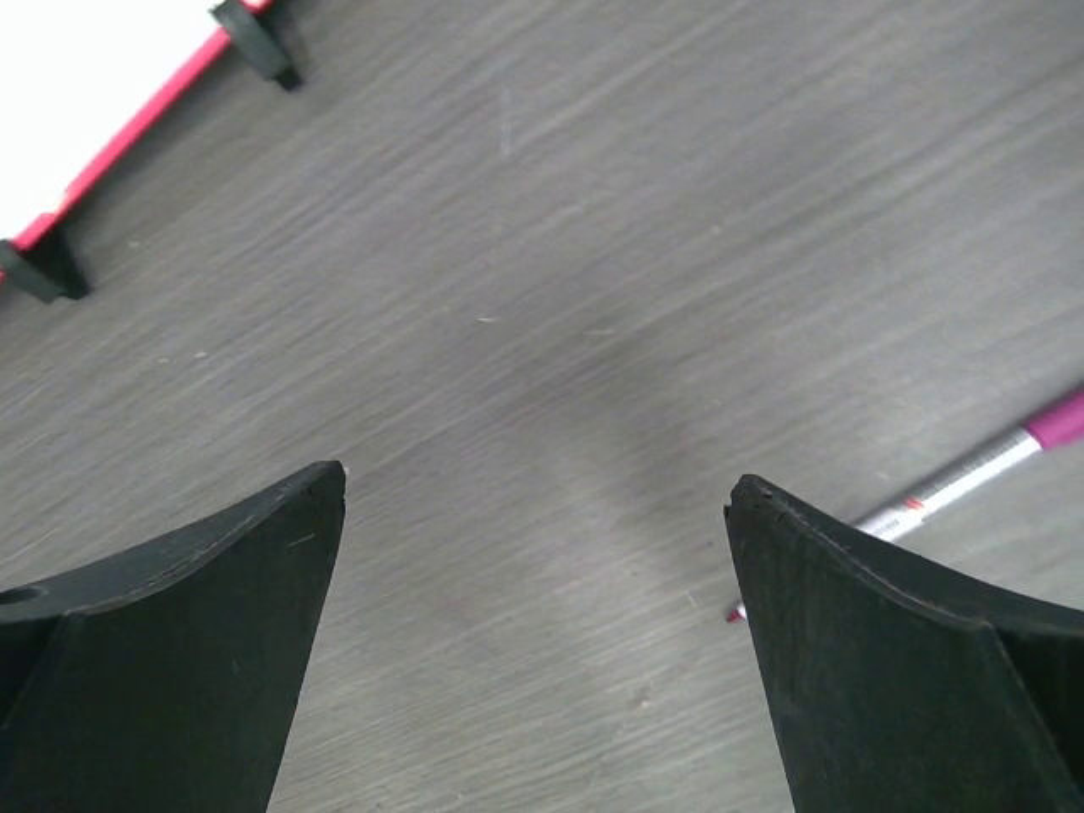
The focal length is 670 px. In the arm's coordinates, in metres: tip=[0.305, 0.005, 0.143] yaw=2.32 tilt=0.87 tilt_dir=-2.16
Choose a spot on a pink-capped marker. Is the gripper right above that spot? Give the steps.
Pink-capped marker: at (1056, 427)
Going straight down, the gripper lands at: (618, 441)
Gap right in the image ≈ 0.155 m
Gap up in the image ≈ 0.009 m
Image right, in the arm's axes = (cos(yaw), sin(yaw)) = (cos(2.32), sin(2.32)) = (-0.681, 0.732)
Image up, in the arm's axes = (-sin(yaw), cos(yaw)) = (-0.732, -0.681)
Move = gap right * image right + gap up * image up = 0.155 * (-0.681, 0.732) + 0.009 * (-0.732, -0.681) = (-0.112, 0.107) m
Target = tip + move = (0.305, 0.005) + (-0.112, 0.107) = (0.193, 0.112) m
Length of the move = sqrt((-0.112)^2 + 0.107^2) = 0.155 m
Lined up (within 0.02 m)? 0.155 >= 0.02, so no
